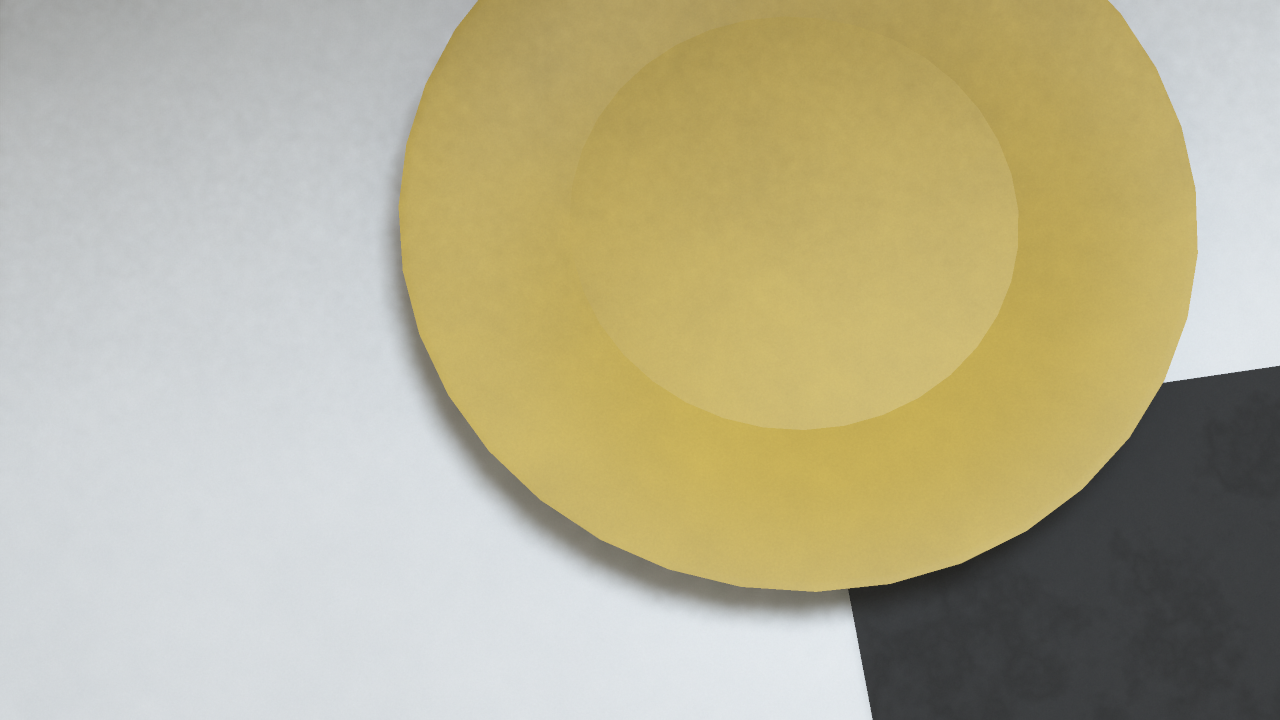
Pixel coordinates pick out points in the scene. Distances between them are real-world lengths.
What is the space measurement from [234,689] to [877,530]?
0.20 meters

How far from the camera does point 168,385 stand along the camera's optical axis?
55.7cm

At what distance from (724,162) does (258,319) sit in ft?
0.52

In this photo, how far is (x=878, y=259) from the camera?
1.843ft

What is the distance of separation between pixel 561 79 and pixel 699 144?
50 millimetres

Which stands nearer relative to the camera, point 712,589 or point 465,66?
point 712,589

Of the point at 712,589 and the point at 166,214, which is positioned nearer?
the point at 712,589

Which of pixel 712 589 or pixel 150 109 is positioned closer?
pixel 712 589

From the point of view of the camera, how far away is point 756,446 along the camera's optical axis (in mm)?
540

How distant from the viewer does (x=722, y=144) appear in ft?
1.89

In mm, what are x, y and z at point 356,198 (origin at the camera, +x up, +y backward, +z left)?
(53, -577, 93)

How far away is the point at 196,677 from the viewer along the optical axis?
1.730ft

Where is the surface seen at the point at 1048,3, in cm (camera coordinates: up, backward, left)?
(11.7, -57.9, -13.4)

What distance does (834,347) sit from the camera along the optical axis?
1.813 feet

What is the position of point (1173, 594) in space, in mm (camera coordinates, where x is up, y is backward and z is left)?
(-70, -530, -160)

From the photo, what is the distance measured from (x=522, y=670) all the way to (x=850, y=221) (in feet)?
0.58

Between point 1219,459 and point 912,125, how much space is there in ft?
0.47

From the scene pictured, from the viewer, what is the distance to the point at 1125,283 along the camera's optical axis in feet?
1.80

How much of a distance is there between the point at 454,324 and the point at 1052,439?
0.609 ft

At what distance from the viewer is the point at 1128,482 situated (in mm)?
541

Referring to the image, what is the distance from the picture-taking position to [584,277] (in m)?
0.56
